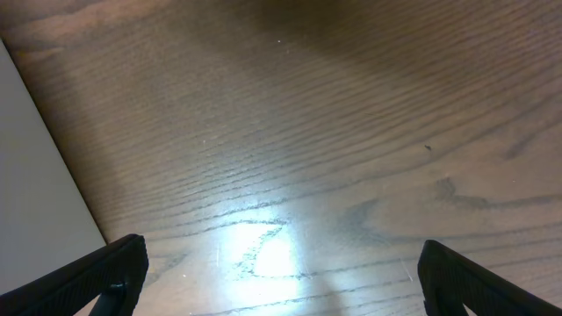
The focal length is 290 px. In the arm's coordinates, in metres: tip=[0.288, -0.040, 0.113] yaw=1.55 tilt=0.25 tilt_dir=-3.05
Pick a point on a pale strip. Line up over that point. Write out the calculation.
Pale strip: at (39, 175)
Spot straight below the gripper: (283, 173)
Error right in the picture ≈ -0.173 m
Error up in the picture ≈ 0.001 m
Picture right, in the arm's axes = (cos(yaw), sin(yaw)) = (cos(1.55), sin(1.55)) = (0.021, 1.000)
Picture up, in the arm's axes = (-sin(yaw), cos(yaw)) = (-1.000, 0.021)
Move = error right × picture right + error up × picture up = -0.173 × (0.021, 1.000) + 0.001 × (-1.000, 0.021) = (-0.005, -0.173) m
Target = tip + move = (0.288, -0.040) + (-0.005, -0.173) = (0.283, -0.213) m
Distance to move = √((-0.005)² + (-0.173)²) = 0.173 m
Lined up to begin with (within 0.02 m)? 0.173 ≥ 0.02, so no
